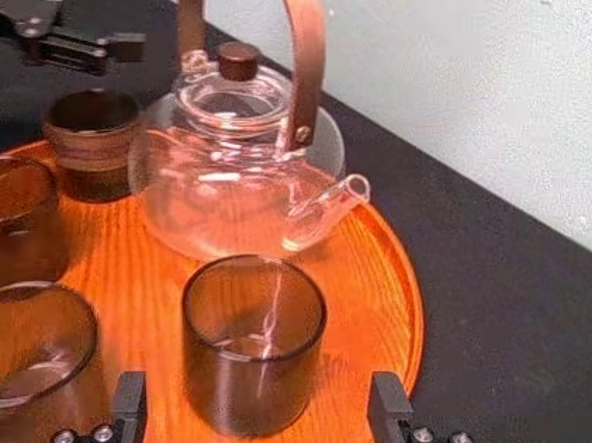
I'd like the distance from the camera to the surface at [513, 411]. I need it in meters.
Around 0.293 m.
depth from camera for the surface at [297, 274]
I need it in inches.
Roughly 10.6 in from the viewpoint.
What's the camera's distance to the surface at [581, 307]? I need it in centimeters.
36.0 cm or so.
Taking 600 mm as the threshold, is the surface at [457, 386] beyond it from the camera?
No
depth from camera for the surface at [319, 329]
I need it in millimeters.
Estimated at 238 mm.
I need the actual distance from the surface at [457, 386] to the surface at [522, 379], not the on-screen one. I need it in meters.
Looks like 0.037 m.
